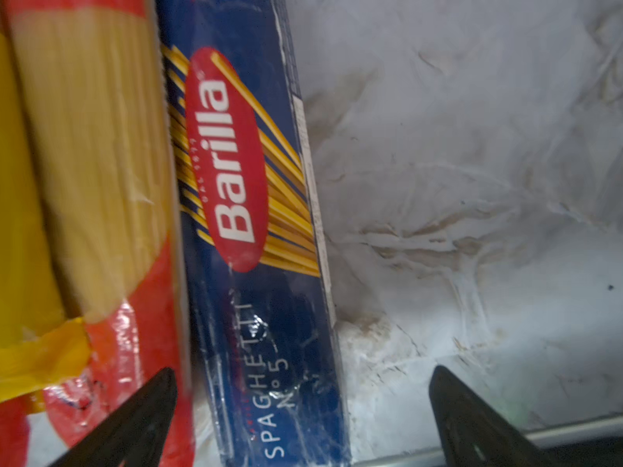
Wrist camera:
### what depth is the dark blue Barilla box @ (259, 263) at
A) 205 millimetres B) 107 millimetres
B

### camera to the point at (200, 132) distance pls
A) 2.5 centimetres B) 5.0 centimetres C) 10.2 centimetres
C

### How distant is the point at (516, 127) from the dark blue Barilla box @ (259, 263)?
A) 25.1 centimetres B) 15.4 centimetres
B

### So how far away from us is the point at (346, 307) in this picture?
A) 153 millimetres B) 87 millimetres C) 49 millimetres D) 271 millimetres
A

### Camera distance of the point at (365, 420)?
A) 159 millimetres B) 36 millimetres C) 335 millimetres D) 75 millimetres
A

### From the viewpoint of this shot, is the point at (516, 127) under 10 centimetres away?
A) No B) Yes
A

